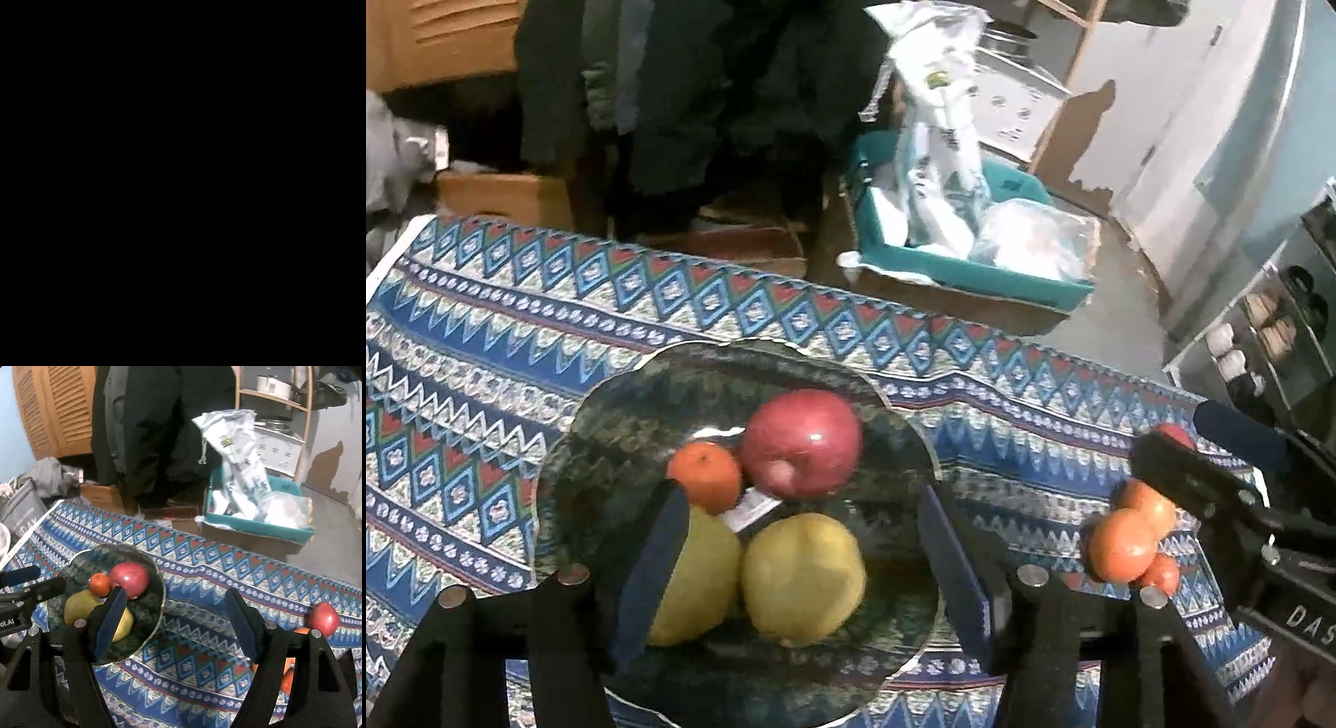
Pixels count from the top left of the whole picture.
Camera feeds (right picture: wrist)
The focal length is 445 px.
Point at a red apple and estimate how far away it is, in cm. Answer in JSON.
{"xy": [802, 444], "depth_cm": 24.7}
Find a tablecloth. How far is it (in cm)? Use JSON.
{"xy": [443, 375], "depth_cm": 26.9}
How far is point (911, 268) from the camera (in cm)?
48.7
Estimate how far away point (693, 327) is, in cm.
33.9
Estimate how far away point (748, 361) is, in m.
0.30
